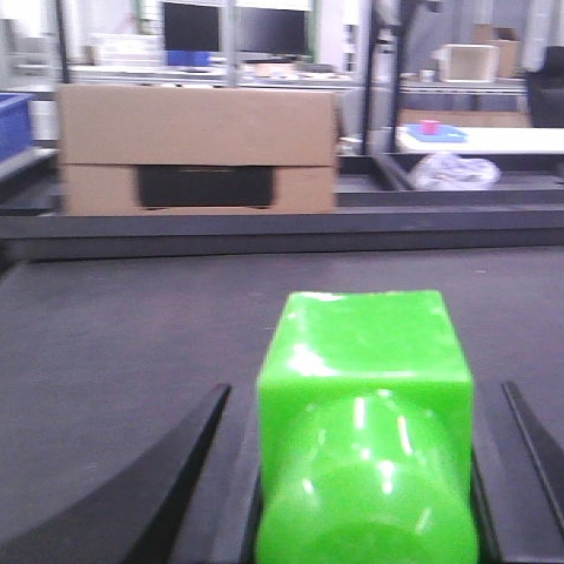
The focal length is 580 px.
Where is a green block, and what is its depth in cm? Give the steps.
Pixel: (364, 351)
Endpoints: (260, 427), (471, 427)
Apparent size = 471 - 260 = 211 px
True size ≈ 3.4 cm
Depth = focal length · true size / apparent size = 580 · 3.4 / 211 = 9.3 cm
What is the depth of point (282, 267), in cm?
100.7
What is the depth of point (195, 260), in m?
1.02
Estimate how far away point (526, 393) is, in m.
0.69
